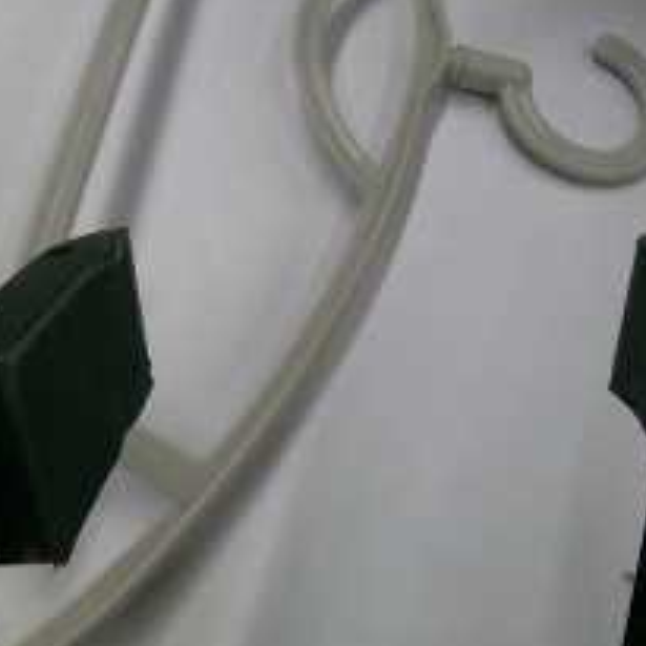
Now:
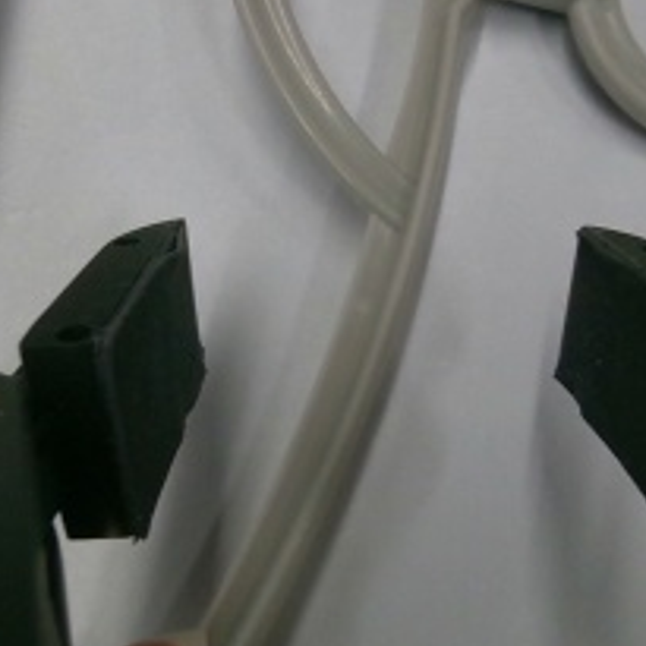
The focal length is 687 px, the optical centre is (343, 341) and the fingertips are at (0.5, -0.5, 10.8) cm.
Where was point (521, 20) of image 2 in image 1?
[472, 102]
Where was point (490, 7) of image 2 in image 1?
[452, 93]
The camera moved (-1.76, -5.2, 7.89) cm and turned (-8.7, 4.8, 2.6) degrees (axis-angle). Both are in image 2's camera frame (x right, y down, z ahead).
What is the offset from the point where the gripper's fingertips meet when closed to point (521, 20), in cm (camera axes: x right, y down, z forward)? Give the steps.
Same point in image 1: (472, 102)
Lens distortion: small
With the camera's turn undone = (472, 102) rotated by (8.7, -4.8, -2.6) degrees = (406, -23)
Shift in x = 406 - 521 = -115 px
Pixels from centre = 406 - 343 = 63 px
Depth = (focal length × move right - pixels from centre × move ahead) / shift = (687 × (-1.76) - 63 × 7.89) / (-115) = (-1209.12 - 497.07) / (-115) = -1706.19 / (-115) = 14.8 cm
Right of the camera = (x - centre x) × depth / focal length = (521 - 343) × 14.8 / 687 = 3.8 cm
Down from the camera = (y - centre y) × depth / focal length = (20 - 341) × 14.8 / 687 = -6.9 cm
Offset = (right, down, depth) - fingertips = (3.8, -6.9, 14.8) - (0.5, -0.5, 10.8) = (3.3, -6.4, 4.0) cm
Between the fingers? no
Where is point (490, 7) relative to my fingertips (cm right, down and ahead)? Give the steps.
Same point in image 1: (452, 93)
Lens distortion: small
With the camera's turn undone = (452, 93) rotated by (8.7, -4.8, -2.6) degrees = (385, -34)
Shift in x = 385 - 490 = -105 px
Pixels from centre = 385 - 343 = 42 px
Depth = (focal length × move right - pixels from centre × move ahead) / shift = (687 × (-1.76) - 42 × 7.89) / (-105) = (-1209.12 - 331.38) / (-105) = -1540.5 / (-105) = 14.7 cm
Right of the camera = (x - centre x) × depth / focal length = (490 - 343) × 14.7 / 687 = 3.1 cm
Down from the camera = (y - centre y) × depth / focal length = (7 - 341) × 14.7 / 687 = -7.1 cm
Offset = (right, down, depth) - fingertips = (3.1, -7.1, 14.7) - (0.5, -0.5, 10.8) = (2.6, -6.6, 3.9) cm
Between the fingers? no
